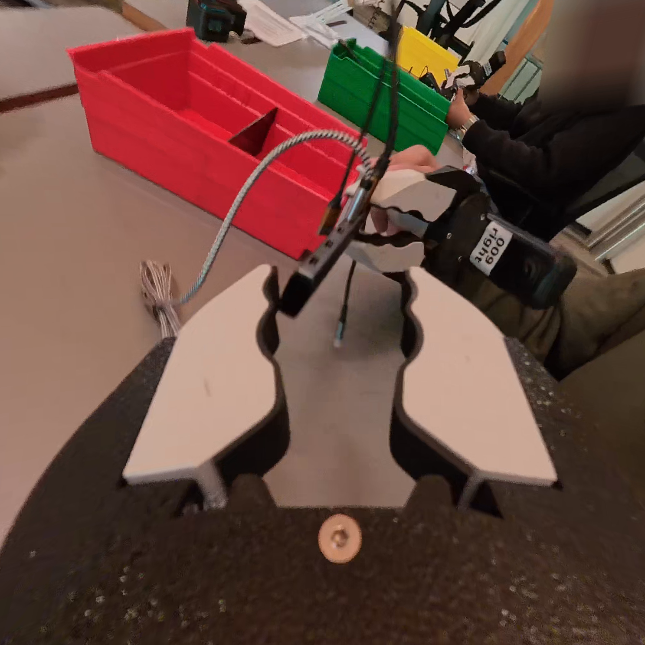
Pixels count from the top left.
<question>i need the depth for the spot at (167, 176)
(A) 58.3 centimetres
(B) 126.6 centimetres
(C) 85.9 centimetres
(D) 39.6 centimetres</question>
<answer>D</answer>
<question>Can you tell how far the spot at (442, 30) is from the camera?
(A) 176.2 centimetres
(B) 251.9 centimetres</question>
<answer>B</answer>
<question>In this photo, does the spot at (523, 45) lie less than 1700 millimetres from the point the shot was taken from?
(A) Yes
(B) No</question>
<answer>B</answer>
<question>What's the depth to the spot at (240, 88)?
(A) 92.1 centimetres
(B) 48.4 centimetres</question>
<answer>B</answer>
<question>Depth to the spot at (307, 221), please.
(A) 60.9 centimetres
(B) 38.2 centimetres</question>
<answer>B</answer>
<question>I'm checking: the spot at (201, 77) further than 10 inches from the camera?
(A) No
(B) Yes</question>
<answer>B</answer>
